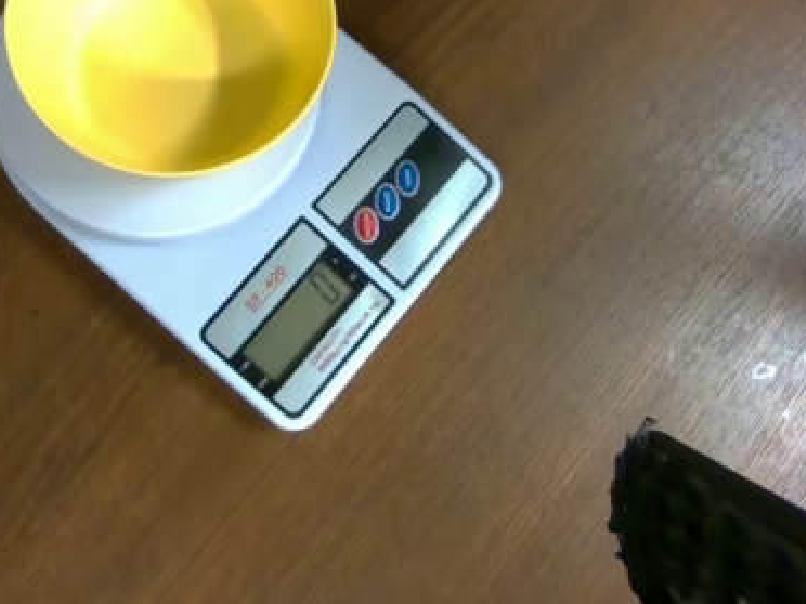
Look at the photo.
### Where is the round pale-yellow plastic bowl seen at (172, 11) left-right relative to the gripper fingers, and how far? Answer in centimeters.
Just about 5.4 centimeters left.

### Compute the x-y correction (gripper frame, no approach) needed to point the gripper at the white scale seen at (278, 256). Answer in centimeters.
You'd move 0.9 centimeters left and 7.8 centimeters down.

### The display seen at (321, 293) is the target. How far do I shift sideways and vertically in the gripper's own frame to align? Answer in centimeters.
You'd move 1.0 centimeters right and 9.3 centimeters down.

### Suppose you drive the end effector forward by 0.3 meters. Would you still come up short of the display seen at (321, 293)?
nope

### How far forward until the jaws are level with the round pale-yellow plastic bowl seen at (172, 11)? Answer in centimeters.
That'd be 23.6 centimeters.

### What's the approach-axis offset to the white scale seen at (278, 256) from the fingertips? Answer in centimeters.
Something like 19.5 centimeters.

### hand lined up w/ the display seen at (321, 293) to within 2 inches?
nope

